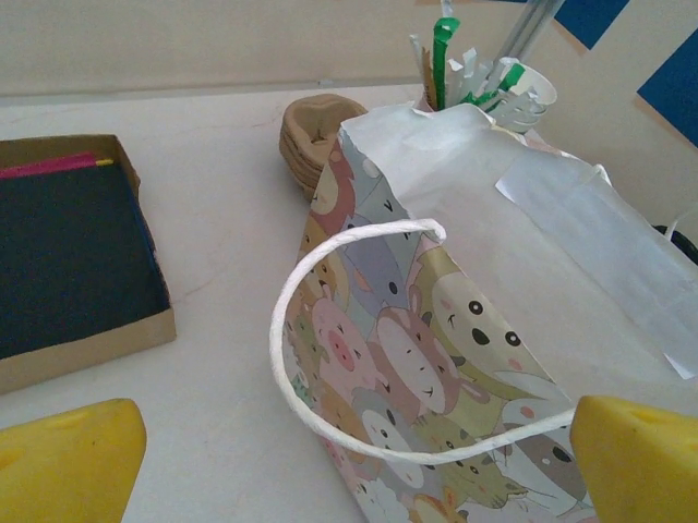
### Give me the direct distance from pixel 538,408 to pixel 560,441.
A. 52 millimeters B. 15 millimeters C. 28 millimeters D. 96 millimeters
B. 15 millimeters

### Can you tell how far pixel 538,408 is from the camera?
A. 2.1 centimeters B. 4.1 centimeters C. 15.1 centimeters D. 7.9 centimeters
C. 15.1 centimeters

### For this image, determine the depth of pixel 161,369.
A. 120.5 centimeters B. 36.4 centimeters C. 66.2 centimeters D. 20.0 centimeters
B. 36.4 centimeters

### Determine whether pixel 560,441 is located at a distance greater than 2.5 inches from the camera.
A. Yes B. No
A. Yes

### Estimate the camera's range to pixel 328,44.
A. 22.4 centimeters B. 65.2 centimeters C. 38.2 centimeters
B. 65.2 centimeters

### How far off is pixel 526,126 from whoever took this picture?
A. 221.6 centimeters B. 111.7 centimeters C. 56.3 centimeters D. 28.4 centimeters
C. 56.3 centimeters

